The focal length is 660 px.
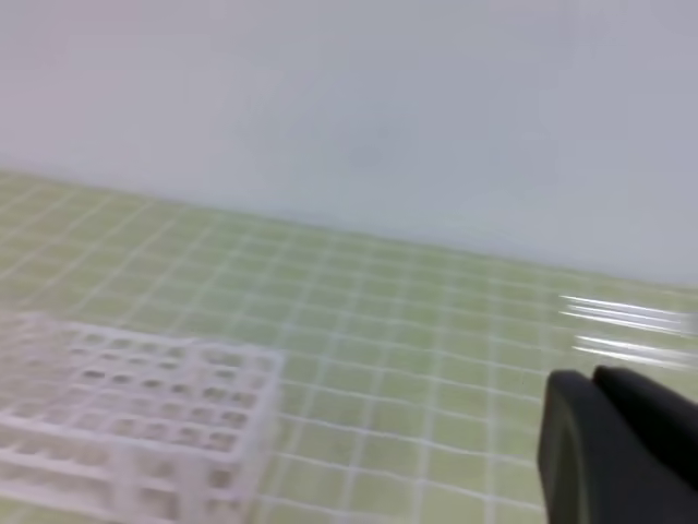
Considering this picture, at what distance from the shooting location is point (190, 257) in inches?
27.75

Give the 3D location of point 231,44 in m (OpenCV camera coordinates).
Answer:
(-0.116, -0.258, 0.729)

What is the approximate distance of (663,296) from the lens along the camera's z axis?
727mm

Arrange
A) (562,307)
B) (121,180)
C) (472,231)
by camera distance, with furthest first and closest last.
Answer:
(121,180) > (472,231) > (562,307)

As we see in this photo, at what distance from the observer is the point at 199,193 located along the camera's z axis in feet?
2.728

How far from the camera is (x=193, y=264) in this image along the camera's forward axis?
0.691 metres

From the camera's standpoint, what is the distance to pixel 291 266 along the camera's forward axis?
0.706 metres

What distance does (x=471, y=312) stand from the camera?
66.2 cm

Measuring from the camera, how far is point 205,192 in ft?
2.720

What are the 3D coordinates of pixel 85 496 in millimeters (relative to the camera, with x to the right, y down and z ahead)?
(-155, 132, 410)

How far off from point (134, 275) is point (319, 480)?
318 mm

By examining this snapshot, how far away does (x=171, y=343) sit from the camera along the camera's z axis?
0.565 meters

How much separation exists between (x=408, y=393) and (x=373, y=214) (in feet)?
1.016

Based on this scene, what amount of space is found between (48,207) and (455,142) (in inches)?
18.53

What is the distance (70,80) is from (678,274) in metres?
0.739

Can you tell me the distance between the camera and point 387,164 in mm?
760

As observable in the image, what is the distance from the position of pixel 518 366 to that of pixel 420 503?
19.6 cm

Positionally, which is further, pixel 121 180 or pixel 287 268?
pixel 121 180

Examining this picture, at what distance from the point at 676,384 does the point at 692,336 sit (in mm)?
97

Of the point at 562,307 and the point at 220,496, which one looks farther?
the point at 562,307

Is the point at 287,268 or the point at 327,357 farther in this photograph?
the point at 287,268

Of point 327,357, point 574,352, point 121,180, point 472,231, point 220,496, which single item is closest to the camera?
point 220,496

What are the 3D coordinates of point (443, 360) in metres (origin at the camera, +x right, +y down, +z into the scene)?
(0.093, 0.070, 0.584)
